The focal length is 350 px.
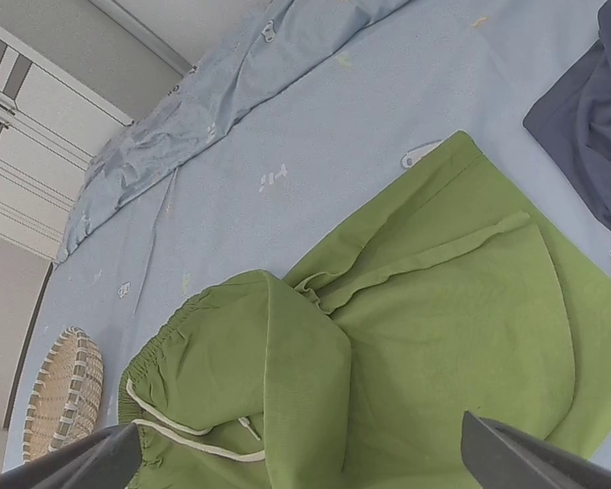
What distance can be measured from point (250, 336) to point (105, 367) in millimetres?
412

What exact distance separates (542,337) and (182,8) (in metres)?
1.781

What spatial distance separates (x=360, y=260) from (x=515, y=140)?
0.597 ft

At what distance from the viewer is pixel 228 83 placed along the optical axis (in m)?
0.661

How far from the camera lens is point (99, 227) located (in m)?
0.979

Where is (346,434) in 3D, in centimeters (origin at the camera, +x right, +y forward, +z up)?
(3.2, 24.6, -14.6)

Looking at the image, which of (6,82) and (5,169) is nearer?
(6,82)

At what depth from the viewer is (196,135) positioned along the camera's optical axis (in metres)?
0.708

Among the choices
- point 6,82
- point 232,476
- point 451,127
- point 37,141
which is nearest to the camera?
point 232,476

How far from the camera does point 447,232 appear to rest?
27.7cm

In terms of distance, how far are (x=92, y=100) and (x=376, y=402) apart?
1473 millimetres

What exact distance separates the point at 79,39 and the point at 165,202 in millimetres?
1086

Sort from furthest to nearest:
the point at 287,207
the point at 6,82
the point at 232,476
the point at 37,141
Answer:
the point at 37,141, the point at 6,82, the point at 287,207, the point at 232,476

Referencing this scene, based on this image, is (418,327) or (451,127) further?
(451,127)

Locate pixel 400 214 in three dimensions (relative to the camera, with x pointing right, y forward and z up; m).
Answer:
(0.084, 0.304, 0.027)

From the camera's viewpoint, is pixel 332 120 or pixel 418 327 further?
pixel 332 120

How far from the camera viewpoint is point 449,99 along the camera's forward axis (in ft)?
1.152

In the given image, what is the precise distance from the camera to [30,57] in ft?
3.222

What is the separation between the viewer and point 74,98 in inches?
45.70

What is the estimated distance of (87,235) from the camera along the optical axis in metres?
1.021

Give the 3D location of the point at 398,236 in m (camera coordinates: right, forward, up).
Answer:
(0.083, 0.305, 0.008)

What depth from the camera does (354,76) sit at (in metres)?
0.484

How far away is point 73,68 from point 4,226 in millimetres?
1364
